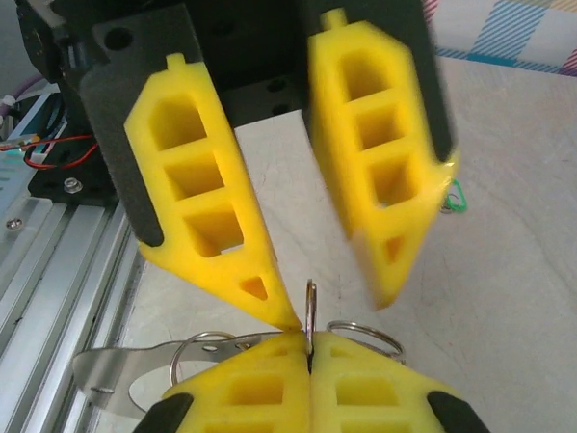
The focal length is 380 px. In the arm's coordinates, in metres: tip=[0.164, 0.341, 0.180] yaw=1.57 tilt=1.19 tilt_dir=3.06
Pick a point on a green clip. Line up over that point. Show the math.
Green clip: pixel (455, 198)
Going straight down, the gripper lands: below the image
Error right in the image: about 0.182 m
Error up in the image: about 0.226 m
Image right, in the arm's axes = (cos(yaw), sin(yaw)) = (cos(1.57), sin(1.57)) = (0.001, 1.000)
Image up, in the arm's axes = (-sin(yaw), cos(yaw)) = (-1.000, 0.001)
Move = error right * image right + error up * image up = 0.182 * (0.001, 1.000) + 0.226 * (-1.000, 0.001) = (-0.226, 0.182) m
New position = tip + move = (0.164, 0.341) + (-0.226, 0.182) = (-0.062, 0.523) m
Distance to move = sqrt((-0.226)^2 + 0.182^2) = 0.290 m
Lined up to begin with (within 0.02 m)? 0.290 >= 0.02, so no
